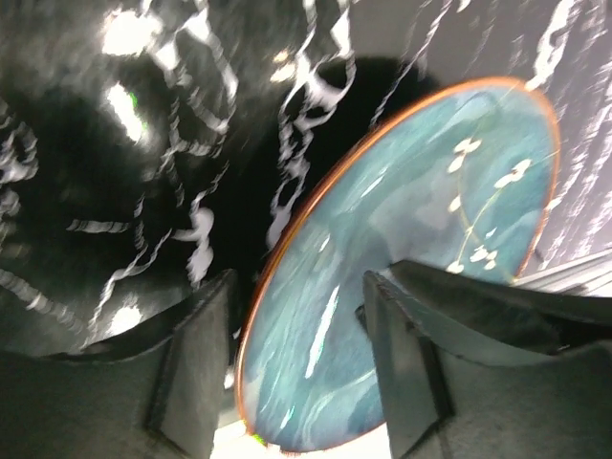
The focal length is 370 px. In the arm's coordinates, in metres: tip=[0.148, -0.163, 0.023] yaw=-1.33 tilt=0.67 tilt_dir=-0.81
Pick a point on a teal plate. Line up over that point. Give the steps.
Teal plate: pixel (447, 188)
Where the gripper would land: (290, 269)
Gap right in the picture ≈ 0.098 m
Gap up in the picture ≈ 0.013 m
Picture right, in the arm's axes = (cos(yaw), sin(yaw)) = (cos(-1.33), sin(-1.33)) = (0.238, -0.971)
Picture up, in the arm's axes = (-sin(yaw), cos(yaw)) = (0.971, 0.238)
Move = gap right * picture right + gap up * picture up = 0.098 * (0.238, -0.971) + 0.013 * (0.971, 0.238) = (0.036, -0.092) m
Target = tip + move = (0.148, -0.163) + (0.036, -0.092) = (0.184, -0.255) m
Length of the move = sqrt(0.036^2 + (-0.092)^2) = 0.099 m
Lined up before the move (within 0.02 m)? 0.099 >= 0.02, so no
